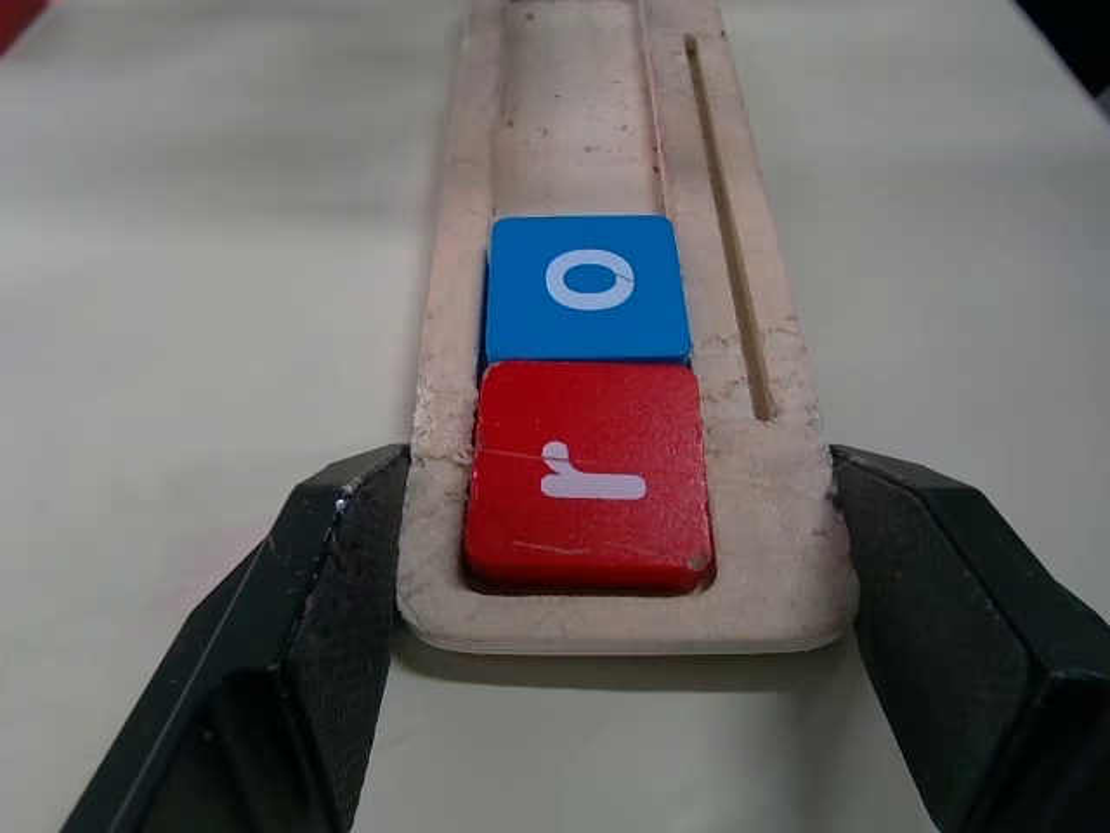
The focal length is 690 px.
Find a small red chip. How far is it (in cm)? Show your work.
Location: (587, 486)
Edges: (474, 472), (705, 480)
Size in pixels = √((705 - 474)² + (480 - 472)²) = 231 px
True size ≈ 3.0 cm
Depth = focal length · true size / size in pixels = 690 · 3.0 / 231 = 9.0 cm
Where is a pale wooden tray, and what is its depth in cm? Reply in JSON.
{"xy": [599, 104], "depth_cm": 14.7}
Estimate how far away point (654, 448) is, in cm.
9.3
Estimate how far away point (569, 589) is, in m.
0.086
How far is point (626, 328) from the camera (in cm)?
10.4
